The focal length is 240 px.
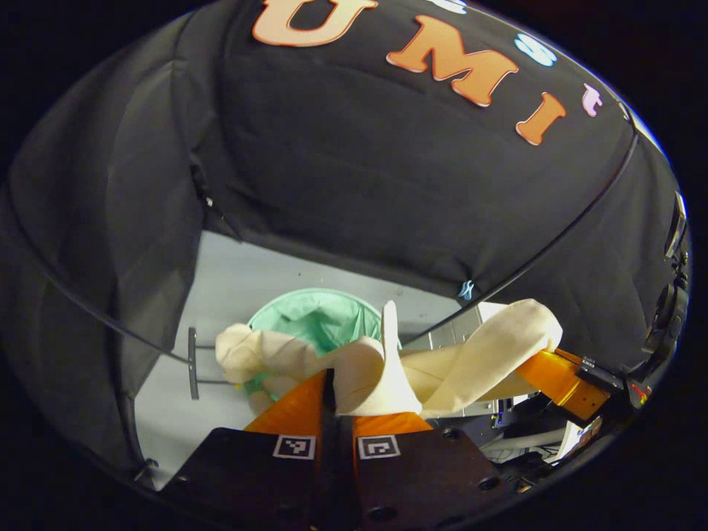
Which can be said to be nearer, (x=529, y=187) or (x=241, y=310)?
(x=529, y=187)

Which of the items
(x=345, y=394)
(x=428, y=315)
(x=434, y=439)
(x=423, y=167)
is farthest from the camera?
(x=428, y=315)

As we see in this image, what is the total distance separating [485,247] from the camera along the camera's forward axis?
925 mm

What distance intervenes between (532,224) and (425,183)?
49.0 cm

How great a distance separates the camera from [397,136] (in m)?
0.653

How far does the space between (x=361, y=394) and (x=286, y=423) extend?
42 millimetres

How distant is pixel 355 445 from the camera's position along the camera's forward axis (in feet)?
0.224

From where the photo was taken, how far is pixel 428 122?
60.2 centimetres

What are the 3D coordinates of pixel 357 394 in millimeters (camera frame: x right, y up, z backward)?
(3, -76, -105)

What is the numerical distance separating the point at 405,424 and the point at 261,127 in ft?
2.831

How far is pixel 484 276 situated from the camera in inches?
41.58

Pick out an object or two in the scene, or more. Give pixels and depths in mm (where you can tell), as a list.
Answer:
- green laundry hamper (318, 321)
- cream garment (383, 366)
- grey floor (220, 295): 871 mm

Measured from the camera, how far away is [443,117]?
570 mm

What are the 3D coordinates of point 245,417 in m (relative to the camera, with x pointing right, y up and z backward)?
(-0.383, -0.629, -0.617)

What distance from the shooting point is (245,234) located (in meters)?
1.000

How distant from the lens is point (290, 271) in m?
1.062

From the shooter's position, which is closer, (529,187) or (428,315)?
(529,187)

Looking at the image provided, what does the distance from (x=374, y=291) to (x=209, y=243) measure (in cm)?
86.0
